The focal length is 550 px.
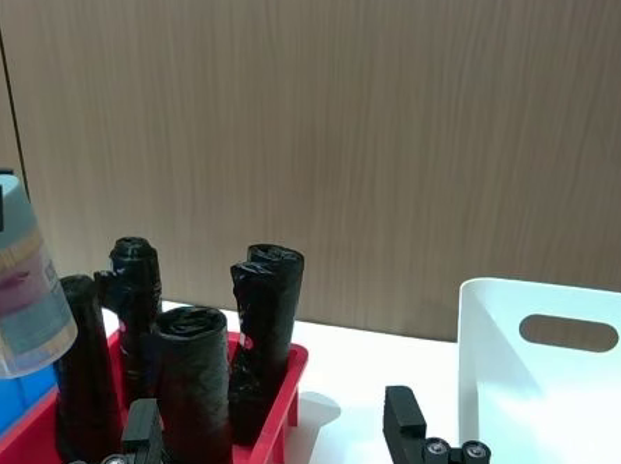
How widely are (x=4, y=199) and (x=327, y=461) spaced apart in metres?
0.343

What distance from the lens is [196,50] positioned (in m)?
0.578

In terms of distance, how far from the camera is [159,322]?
330mm

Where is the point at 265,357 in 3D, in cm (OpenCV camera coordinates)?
(-3.6, 10.0, 43.6)

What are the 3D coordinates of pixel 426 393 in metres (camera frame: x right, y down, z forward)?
(0.111, 0.157, 0.541)

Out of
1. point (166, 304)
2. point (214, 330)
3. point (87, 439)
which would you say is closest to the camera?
point (214, 330)

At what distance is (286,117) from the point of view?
1.909ft

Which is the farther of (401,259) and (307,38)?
(401,259)

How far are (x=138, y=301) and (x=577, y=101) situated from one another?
42.7cm

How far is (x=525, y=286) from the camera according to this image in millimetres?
502

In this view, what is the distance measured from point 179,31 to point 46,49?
172 millimetres

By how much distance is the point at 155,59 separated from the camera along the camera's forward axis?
1.937ft

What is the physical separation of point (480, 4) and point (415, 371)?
0.357m

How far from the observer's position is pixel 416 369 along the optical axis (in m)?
0.576

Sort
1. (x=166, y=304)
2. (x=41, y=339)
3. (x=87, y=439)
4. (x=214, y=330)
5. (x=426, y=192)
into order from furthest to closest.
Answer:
(x=166, y=304) > (x=426, y=192) > (x=87, y=439) > (x=214, y=330) > (x=41, y=339)

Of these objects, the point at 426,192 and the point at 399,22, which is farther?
the point at 426,192

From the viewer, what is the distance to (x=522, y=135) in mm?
540

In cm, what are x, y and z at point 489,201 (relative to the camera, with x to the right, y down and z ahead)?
(17.7, -3.1, 56.8)

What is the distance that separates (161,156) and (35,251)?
0.417 metres

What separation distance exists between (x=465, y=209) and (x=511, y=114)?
102 mm

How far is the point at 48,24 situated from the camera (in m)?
0.603

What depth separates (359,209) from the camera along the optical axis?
60.0 cm

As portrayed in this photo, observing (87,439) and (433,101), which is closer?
(87,439)
